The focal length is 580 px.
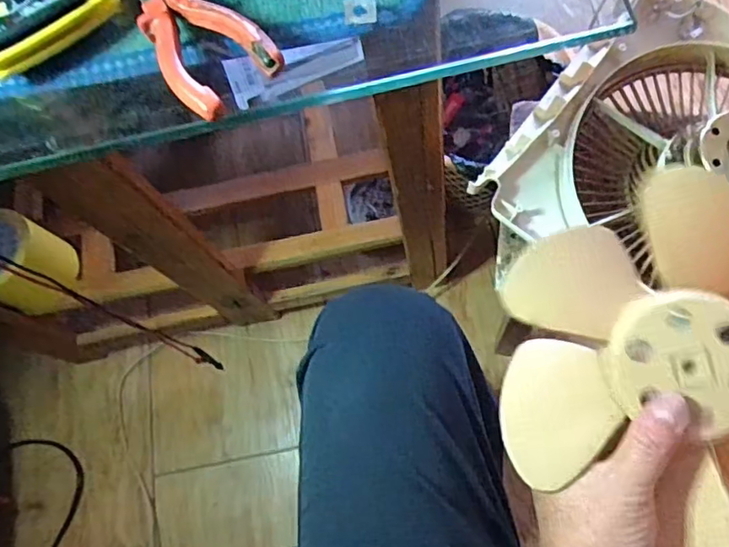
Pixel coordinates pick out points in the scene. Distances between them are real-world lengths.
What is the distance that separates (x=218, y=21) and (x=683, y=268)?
11.77 inches

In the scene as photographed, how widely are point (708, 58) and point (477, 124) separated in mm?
402

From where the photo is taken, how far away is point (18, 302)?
79.5 cm

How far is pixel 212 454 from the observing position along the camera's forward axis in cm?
93.1

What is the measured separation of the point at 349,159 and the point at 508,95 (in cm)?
29.6

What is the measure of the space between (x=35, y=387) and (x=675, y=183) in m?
0.991

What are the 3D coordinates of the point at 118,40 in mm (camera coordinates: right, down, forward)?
(-137, -132, 339)

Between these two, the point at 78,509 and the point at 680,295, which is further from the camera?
the point at 78,509

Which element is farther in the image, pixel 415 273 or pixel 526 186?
pixel 415 273

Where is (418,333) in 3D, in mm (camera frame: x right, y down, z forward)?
(39, 41, 404)

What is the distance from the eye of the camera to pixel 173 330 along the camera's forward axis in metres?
0.925

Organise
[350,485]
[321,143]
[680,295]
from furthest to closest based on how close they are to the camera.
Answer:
[321,143]
[350,485]
[680,295]

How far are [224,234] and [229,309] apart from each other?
7.53 inches

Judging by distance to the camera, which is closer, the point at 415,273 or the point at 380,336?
the point at 380,336

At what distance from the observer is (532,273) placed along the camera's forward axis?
0.363 m

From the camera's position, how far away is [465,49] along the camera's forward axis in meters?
0.882

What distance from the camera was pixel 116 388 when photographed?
0.988 m

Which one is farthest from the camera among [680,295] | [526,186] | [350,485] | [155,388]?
[155,388]

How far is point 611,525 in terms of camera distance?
317mm

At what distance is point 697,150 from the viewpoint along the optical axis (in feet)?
1.581

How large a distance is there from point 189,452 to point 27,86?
0.714 metres

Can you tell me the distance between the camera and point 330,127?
87.1cm

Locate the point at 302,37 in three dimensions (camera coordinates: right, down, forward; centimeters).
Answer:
(-3.4, -13.3, 32.9)
